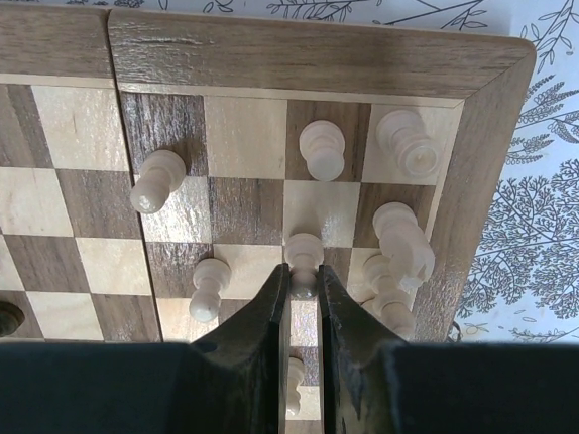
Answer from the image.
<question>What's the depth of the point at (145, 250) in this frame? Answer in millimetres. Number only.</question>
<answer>171</answer>
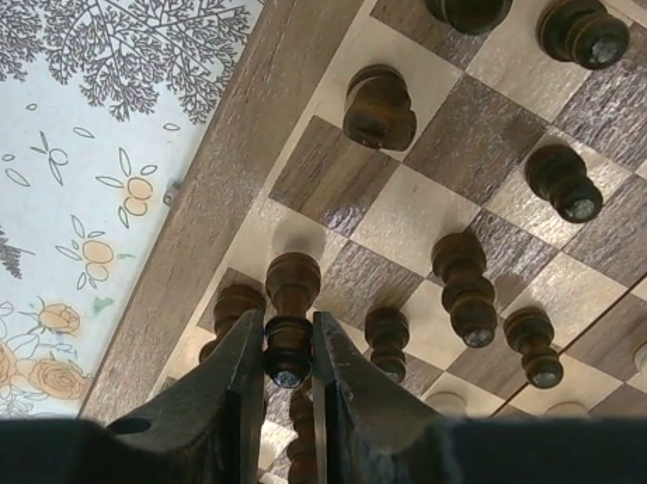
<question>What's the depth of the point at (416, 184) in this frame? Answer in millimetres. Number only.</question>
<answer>169</answer>
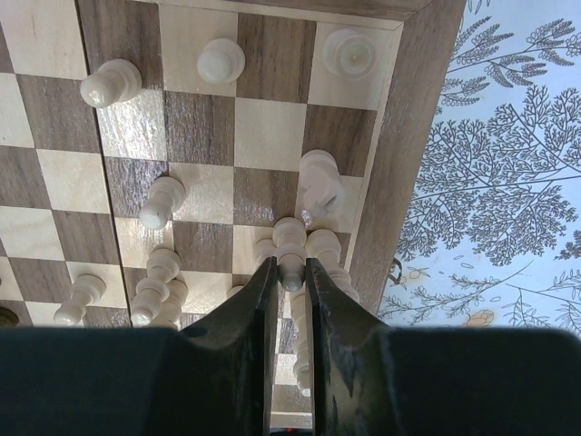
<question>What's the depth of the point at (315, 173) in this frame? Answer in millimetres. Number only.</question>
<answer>141</answer>
